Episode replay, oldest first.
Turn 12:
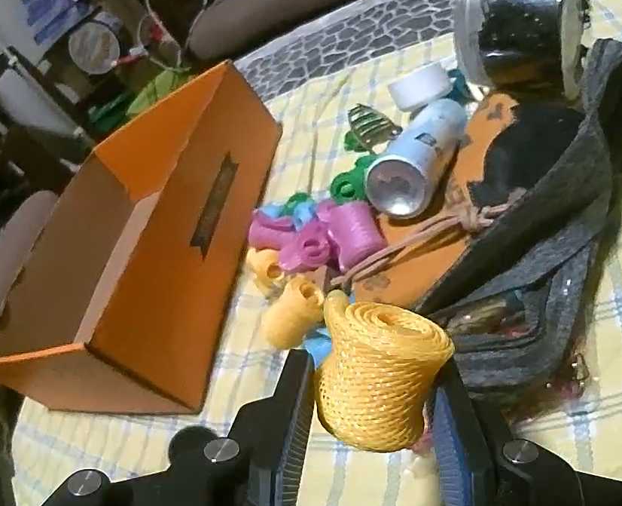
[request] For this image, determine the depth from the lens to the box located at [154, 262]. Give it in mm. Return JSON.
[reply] {"estimate_mm": 273}
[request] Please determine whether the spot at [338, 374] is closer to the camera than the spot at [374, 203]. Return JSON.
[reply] {"estimate": true}
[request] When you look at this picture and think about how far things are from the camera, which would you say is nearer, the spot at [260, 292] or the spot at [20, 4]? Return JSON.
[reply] {"estimate": "spot at [260, 292]"}
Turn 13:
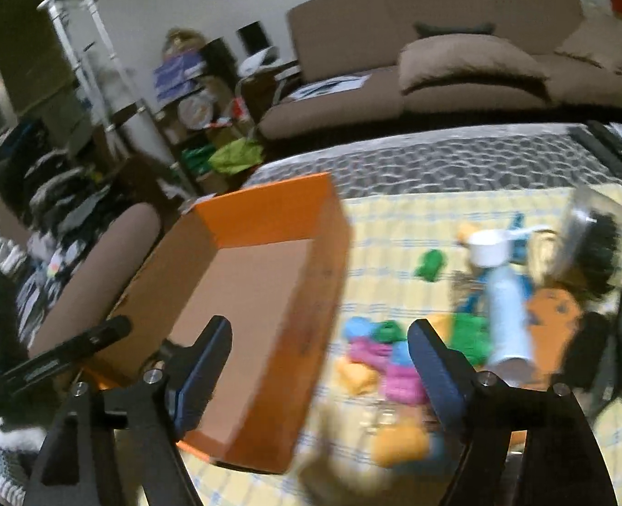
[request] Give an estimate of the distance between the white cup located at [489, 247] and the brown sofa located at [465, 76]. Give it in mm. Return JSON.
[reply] {"estimate_mm": 791}
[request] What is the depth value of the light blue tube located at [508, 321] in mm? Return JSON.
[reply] {"estimate_mm": 153}
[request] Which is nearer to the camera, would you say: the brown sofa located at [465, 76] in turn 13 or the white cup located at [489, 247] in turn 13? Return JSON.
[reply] {"estimate": "white cup"}
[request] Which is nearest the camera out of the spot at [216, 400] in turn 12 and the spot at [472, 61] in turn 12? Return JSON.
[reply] {"estimate": "spot at [472, 61] in turn 12"}
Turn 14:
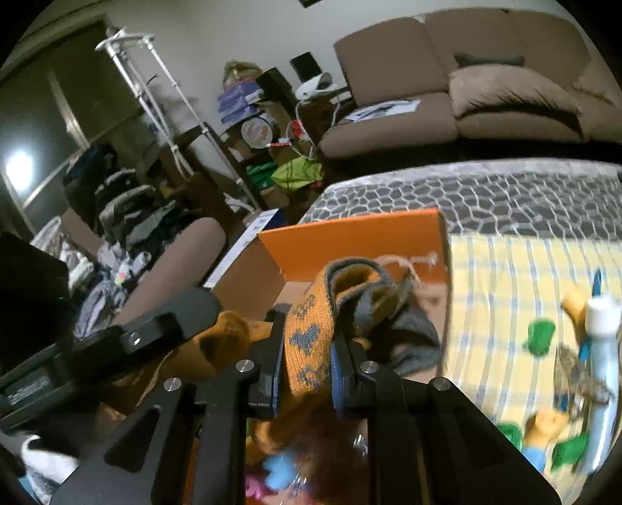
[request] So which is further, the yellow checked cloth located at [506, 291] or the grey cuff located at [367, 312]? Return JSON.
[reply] {"estimate": "yellow checked cloth"}
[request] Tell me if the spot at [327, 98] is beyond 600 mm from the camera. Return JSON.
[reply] {"estimate": true}
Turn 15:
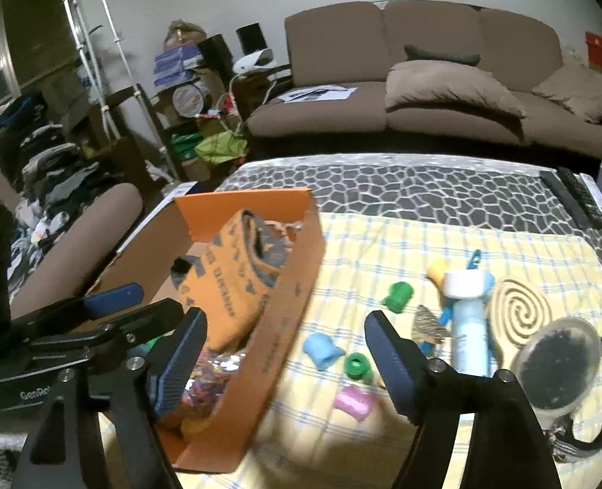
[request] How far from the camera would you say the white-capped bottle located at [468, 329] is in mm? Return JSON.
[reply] {"estimate_mm": 192}
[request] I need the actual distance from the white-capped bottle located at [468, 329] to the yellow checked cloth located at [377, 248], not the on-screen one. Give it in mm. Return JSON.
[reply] {"estimate_mm": 161}
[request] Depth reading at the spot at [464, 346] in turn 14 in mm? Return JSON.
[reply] {"estimate_mm": 169}
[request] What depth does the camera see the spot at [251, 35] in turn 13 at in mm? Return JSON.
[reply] {"estimate_mm": 1313}
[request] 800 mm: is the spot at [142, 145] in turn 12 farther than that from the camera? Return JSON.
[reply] {"estimate": false}
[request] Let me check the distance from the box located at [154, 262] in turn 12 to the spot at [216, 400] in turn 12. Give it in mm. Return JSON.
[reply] {"estimate_mm": 95}
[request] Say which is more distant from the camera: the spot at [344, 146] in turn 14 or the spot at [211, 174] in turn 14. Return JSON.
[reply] {"estimate": "spot at [211, 174] in turn 14"}
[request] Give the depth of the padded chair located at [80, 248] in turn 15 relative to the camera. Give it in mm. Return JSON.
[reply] {"estimate_mm": 595}
